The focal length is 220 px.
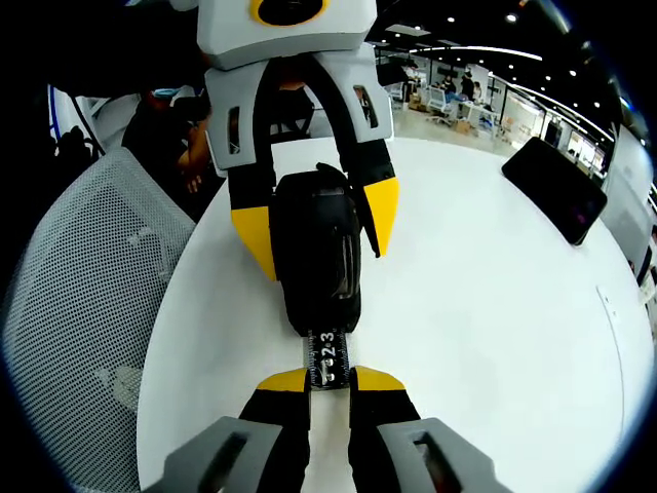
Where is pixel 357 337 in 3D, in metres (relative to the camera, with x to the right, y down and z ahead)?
(0.019, 0.052, 0.142)

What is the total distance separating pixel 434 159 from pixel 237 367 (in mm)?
420

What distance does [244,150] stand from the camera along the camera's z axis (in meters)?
0.10

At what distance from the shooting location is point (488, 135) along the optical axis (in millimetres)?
2594

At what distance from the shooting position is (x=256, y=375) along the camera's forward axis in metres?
0.13

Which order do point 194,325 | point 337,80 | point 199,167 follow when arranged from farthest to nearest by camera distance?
1. point 199,167
2. point 194,325
3. point 337,80

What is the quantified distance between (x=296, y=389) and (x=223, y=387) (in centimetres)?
7.9

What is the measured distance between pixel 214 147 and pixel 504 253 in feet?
0.90

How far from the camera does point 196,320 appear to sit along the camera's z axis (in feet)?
0.50

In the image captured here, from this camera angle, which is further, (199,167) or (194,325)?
(199,167)

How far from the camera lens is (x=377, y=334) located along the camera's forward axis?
0.14m

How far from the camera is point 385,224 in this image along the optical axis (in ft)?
0.40

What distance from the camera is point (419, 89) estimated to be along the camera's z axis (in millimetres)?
2797

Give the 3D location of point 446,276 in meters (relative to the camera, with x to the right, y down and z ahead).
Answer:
(0.101, 0.014, 0.170)

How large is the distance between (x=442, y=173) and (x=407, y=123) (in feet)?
10.69

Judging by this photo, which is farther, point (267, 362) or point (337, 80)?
point (267, 362)

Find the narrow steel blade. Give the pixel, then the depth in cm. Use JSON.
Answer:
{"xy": [329, 354], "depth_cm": 12.1}

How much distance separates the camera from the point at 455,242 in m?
0.20
